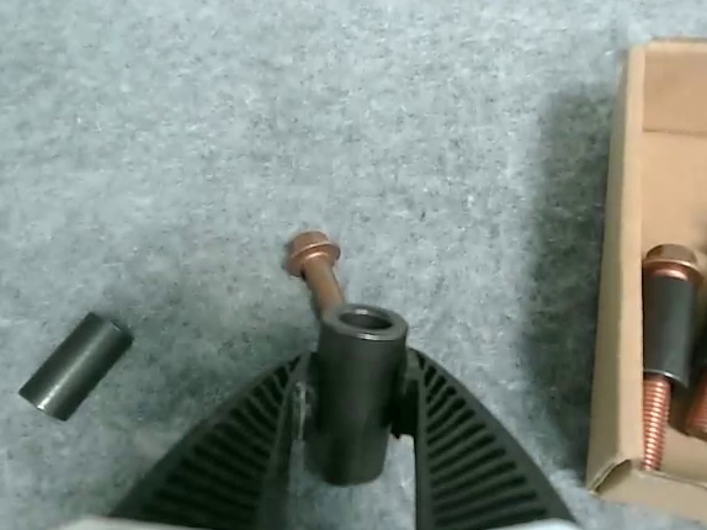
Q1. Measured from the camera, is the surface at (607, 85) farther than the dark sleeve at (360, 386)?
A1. Yes

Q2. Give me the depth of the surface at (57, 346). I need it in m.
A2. The depth is 0.207 metres.

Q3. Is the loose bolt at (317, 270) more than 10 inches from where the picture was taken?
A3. No

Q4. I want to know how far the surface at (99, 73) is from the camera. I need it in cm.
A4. The surface at (99, 73) sits about 29.6 centimetres away.

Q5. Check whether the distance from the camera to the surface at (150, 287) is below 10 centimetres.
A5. No

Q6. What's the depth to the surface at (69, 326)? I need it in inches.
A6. Approximately 8.3 inches.

